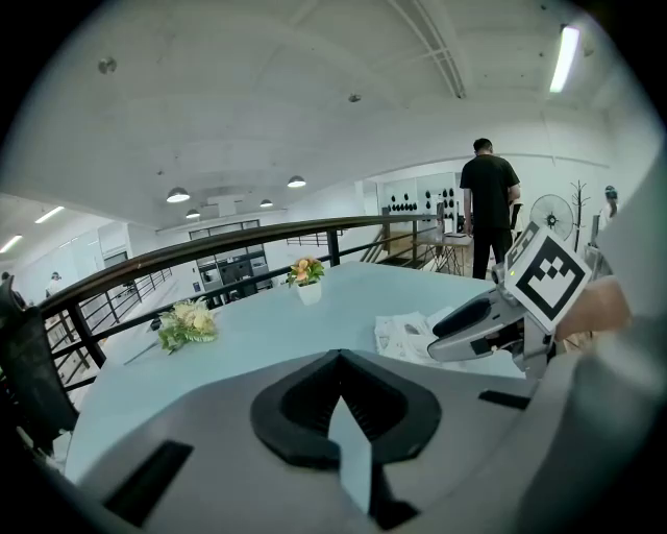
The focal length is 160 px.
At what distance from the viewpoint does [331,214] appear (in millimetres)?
5155

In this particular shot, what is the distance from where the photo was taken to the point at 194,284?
16.937 ft

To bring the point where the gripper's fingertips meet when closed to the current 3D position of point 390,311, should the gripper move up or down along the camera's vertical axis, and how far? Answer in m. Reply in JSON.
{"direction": "down", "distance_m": 0.057}

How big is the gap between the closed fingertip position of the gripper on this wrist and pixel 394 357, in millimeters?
142

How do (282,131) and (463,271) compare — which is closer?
(463,271)

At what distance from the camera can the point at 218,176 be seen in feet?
12.454

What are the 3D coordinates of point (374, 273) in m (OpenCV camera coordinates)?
(0.170, 0.022, 0.685)

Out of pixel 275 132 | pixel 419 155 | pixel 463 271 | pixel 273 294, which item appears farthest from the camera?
pixel 275 132

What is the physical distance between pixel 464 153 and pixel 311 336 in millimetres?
3701

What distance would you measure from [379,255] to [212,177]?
5.521m

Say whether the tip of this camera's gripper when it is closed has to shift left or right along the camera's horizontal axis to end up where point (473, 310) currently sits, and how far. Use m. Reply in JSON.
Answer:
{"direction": "right", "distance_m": 0.182}

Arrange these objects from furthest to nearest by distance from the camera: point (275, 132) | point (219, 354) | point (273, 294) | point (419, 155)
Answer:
point (275, 132)
point (419, 155)
point (273, 294)
point (219, 354)

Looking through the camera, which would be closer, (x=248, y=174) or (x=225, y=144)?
(x=225, y=144)

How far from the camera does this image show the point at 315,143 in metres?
3.688

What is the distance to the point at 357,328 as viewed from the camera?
0.341 meters

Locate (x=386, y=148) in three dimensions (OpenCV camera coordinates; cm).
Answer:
(112.5, -272.8, 296.9)

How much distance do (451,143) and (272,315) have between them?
3.796 m

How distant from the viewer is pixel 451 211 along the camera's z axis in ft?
12.775

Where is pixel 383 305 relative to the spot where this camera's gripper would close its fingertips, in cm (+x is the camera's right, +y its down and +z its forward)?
(12.2, 4.8, 31.3)

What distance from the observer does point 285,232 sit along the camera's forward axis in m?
0.742

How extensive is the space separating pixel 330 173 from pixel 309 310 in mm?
4894

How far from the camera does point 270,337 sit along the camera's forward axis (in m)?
0.333

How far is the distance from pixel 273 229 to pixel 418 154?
137.35 inches

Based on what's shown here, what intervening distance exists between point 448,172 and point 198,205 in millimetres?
8126

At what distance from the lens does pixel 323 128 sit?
3.118 metres

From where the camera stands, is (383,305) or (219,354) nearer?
(219,354)

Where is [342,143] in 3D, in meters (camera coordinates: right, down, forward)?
(0.159, -3.373, 3.567)
